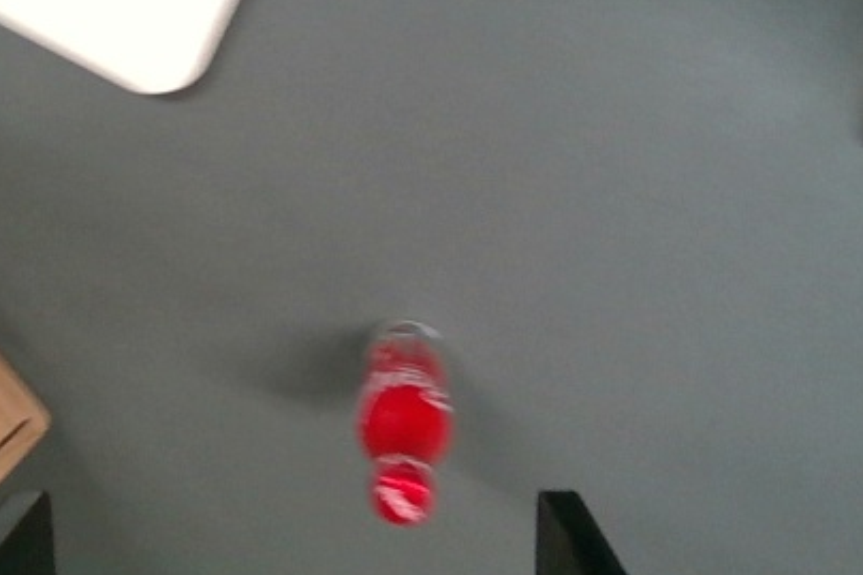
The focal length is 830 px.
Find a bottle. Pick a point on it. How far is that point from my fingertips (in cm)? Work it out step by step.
Where the fingertips would meet: at (285, 508), depth ~ 15.5 cm
Bottle: at (404, 400), depth ~ 46.1 cm
Forward = object depth - fingertip depth = 46.1 - 15.5 = 30.6 cm
Right of the fingertips ~ 4.8 cm
Down from the fingertips ~ 4.5 cm
Distance = sqrt(forward**2 + right**2 + down**2) = sqrt(30.6**2 + 4.8**2 + 4.5**2) = 31.3 cm
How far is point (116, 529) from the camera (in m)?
0.628
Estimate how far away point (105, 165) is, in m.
0.563
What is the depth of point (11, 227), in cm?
57.8
